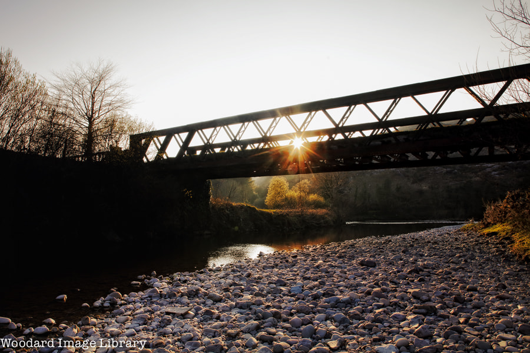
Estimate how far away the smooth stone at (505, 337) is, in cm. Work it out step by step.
Endpoints: (496, 337), (516, 337)
Real size ~ 28.6 cm
Apparent size = 516 - 496 = 20 px
Focal length ~ 280 px
Distance = focal length * real size / apparent size = 280 * 28.6 / 20 = 400.4 cm
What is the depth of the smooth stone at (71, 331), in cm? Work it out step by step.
Endpoints: (63, 336), (78, 327)
Real size ~ 31.0 cm
Apparent size = sqrt((78 - 63)**2 + (336 - 327)**2) = 17 px
Distance = focal length * real size / apparent size = 280 * 31.0 / 17 = 510.6 cm
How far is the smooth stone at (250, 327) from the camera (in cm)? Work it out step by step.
Endpoints: (242, 330), (259, 323)
Real size ~ 32.3 cm
Apparent size = sqrt((259 - 242)**2 + (330 - 323)**2) = 18 px
Distance = focal length * real size / apparent size = 280 * 32.3 / 18 = 502.4 cm
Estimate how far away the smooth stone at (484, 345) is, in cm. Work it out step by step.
Endpoints: (474, 342), (491, 347)
Real size ~ 22.7 cm
Apparent size = sqrt((491 - 474)**2 + (347 - 342)**2) = 18 px
Distance = focal length * real size / apparent size = 280 * 22.7 / 18 = 353.1 cm
